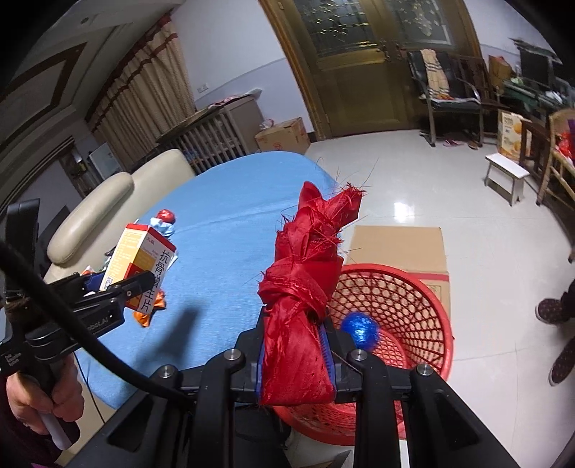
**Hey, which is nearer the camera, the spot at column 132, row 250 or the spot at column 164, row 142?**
spot at column 132, row 250

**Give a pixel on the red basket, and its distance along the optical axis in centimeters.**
column 406, row 306, 28.3 cm

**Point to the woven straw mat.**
Can't see any woven straw mat

